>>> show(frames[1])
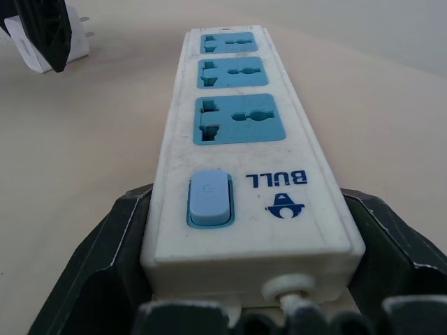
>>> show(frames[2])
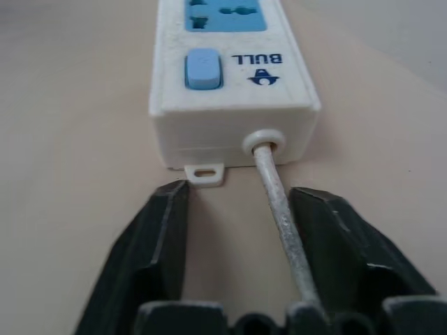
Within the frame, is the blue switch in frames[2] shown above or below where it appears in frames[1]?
above
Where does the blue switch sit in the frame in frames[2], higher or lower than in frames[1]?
higher
